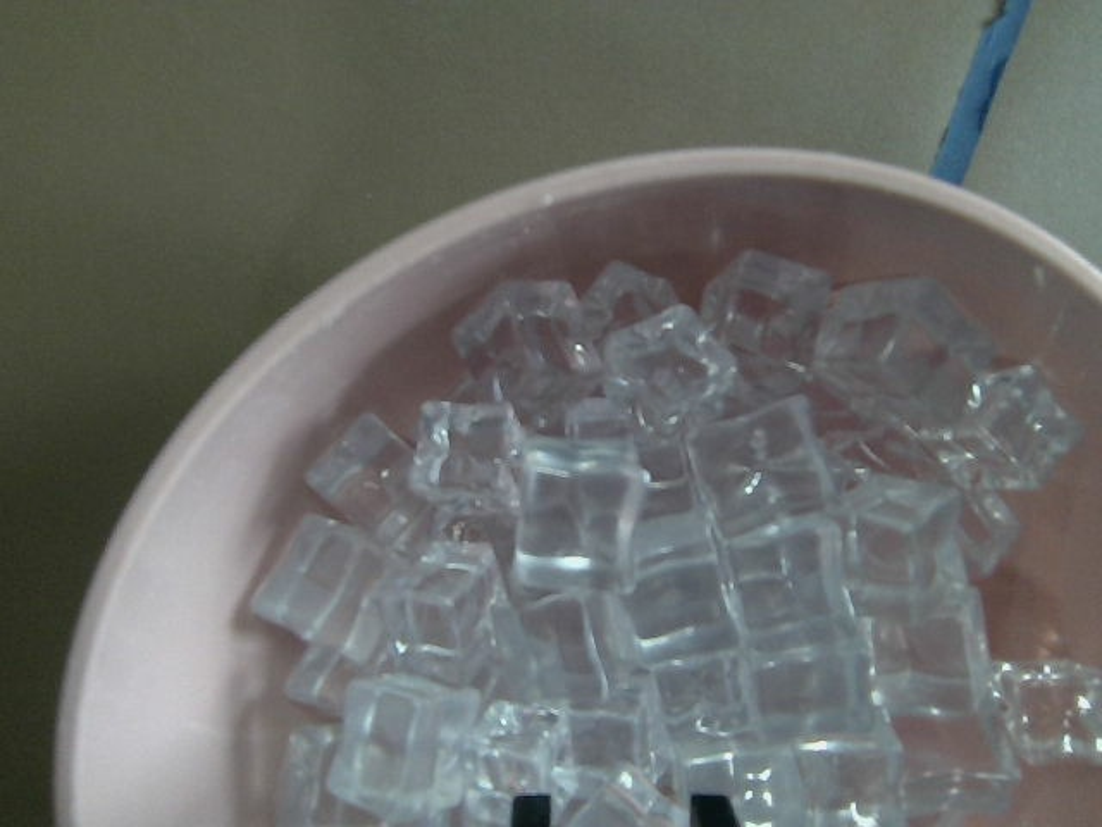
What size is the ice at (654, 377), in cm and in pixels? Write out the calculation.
Physical span ~ 2.4 cm
Opposite edges: (609, 397), (725, 348)
Span in pixels = sqrt((725 - 609)**2 + (397 - 348)**2) = 126 px
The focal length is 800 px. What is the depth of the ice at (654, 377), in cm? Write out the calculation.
Distance from the camera = focal length * physical span / span in pixels = 800 * 2.4 / 126 = 15.2 cm
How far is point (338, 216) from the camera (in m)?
0.197
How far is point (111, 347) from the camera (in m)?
0.195
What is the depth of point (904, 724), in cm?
17.0
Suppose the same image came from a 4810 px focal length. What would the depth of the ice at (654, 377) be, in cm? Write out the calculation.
Distance from the camera = focal length * physical span / span in pixels = 4810 * 2.4 / 126 = 91.6 cm
